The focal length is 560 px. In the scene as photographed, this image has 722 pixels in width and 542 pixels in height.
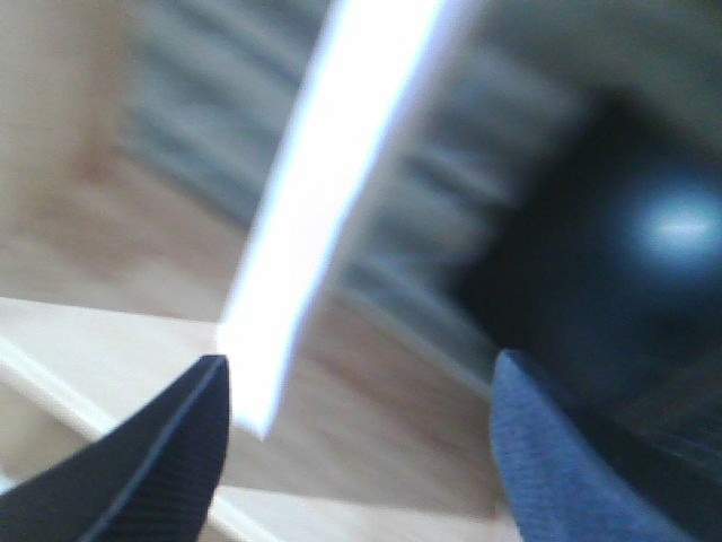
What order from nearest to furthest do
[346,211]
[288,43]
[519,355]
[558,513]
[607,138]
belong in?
1. [558,513]
2. [519,355]
3. [346,211]
4. [607,138]
5. [288,43]

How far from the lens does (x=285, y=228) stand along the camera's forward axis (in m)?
0.238

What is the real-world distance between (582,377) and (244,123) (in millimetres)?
543

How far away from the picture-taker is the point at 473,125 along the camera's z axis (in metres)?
0.569

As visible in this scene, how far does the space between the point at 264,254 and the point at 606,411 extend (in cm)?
43.8

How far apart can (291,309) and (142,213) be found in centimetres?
50.3

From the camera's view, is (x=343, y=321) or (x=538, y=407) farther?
(x=343, y=321)

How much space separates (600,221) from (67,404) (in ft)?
1.746

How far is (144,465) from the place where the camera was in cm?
7.3

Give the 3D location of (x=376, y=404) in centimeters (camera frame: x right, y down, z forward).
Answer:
(1.6, 17.9, 64.9)

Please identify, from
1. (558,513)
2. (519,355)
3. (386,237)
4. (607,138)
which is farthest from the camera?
(386,237)

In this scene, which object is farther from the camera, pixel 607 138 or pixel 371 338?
pixel 371 338

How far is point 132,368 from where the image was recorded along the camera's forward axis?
57.1cm

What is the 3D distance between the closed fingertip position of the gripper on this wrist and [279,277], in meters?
0.147

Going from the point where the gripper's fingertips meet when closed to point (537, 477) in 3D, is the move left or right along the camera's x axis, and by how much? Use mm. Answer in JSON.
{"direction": "right", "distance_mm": 30}

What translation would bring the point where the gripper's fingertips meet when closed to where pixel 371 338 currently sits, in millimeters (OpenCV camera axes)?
(12, 82, 593)

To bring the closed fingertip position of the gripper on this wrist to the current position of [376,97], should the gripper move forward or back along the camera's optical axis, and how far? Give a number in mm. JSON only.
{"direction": "forward", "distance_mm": 68}

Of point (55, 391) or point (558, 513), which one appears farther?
point (55, 391)

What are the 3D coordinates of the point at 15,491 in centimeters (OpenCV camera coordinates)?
(-4.1, 2.8, 6.5)

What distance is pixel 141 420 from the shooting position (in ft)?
0.281

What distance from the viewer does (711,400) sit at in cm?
43.1

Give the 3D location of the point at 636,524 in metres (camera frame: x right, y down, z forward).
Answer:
(0.031, 0.031, 0.064)

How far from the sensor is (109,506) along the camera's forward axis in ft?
0.207

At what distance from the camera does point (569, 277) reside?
54.3 cm

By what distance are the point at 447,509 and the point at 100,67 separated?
1.990 feet

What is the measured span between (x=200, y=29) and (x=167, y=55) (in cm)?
10.2

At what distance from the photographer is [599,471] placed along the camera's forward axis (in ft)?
0.249
